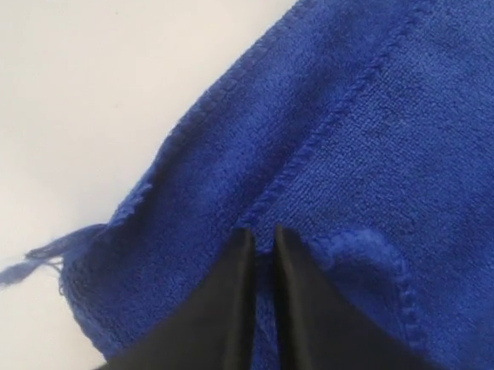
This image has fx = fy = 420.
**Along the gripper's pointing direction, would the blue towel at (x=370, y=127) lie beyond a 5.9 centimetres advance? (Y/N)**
N.

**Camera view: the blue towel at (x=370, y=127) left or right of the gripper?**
Right.

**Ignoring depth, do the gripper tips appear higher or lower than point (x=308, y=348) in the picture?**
Higher.

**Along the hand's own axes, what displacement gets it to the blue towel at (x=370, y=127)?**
Right by 3.4 centimetres / up by 3.1 centimetres / forward by 2.5 centimetres.

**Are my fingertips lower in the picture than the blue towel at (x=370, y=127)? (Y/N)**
Y.

